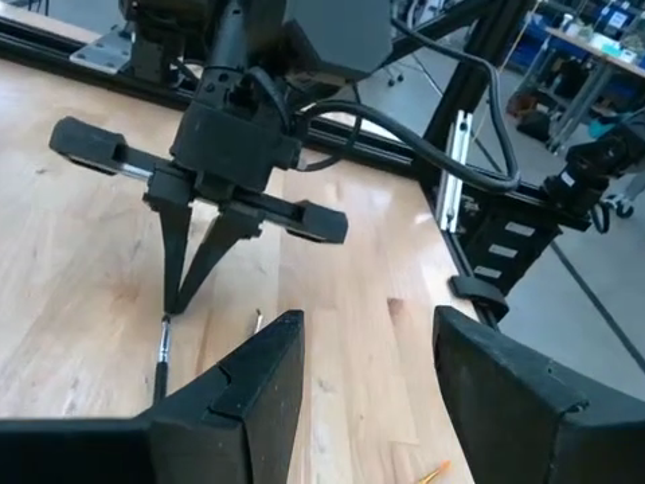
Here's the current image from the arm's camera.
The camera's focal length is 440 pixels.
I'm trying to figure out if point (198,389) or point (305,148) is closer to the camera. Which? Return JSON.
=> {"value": "point (198,389)"}
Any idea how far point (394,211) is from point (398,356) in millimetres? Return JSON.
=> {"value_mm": 214}
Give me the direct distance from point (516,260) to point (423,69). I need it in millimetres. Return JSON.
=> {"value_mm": 3727}
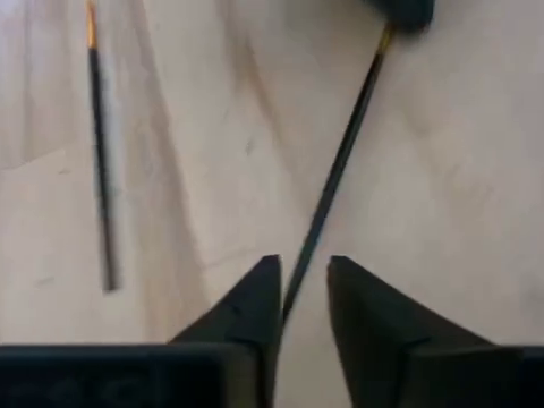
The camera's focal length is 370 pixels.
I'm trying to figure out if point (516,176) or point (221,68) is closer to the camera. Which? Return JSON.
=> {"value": "point (516,176)"}
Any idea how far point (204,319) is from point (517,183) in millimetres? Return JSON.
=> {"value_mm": 141}
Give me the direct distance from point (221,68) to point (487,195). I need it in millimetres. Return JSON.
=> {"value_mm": 137}
